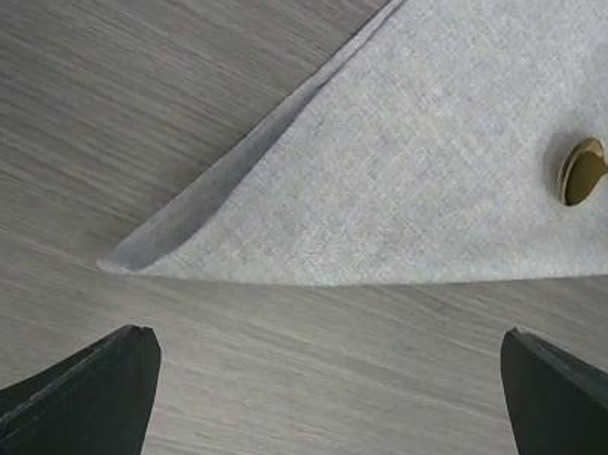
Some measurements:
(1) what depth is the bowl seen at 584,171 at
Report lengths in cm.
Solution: 34.0 centimetres
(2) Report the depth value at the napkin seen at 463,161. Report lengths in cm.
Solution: 32.5 centimetres
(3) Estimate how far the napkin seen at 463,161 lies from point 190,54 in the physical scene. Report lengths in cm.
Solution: 15.1 centimetres
